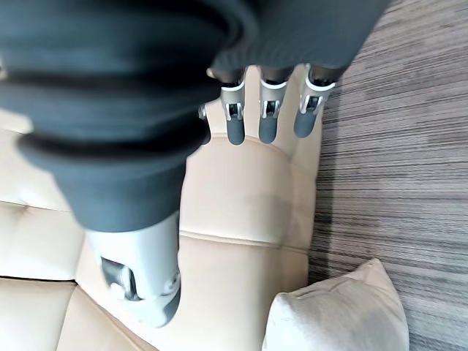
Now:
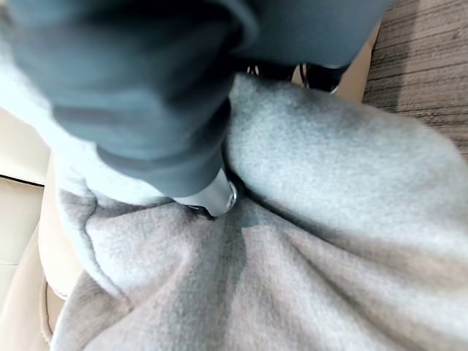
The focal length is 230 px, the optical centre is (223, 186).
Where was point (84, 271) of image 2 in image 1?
out of view
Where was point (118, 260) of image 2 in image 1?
out of view
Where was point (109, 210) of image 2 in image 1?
out of view
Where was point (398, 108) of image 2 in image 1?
[335, 220]
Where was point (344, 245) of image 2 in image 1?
out of view
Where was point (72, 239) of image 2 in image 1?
out of view
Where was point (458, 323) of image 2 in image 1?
out of view
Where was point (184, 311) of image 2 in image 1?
out of view
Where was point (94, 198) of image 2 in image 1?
out of view
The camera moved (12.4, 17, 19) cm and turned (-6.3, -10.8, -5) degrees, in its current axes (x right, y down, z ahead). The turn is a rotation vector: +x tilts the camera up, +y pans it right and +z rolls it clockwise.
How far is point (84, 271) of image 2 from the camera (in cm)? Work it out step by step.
In image 1: out of view, so can't triangulate
Estimated depth ≈ 9.9 cm
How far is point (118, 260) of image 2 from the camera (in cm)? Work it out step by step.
In image 1: out of view, so can't triangulate
Estimated depth ≈ 8.9 cm
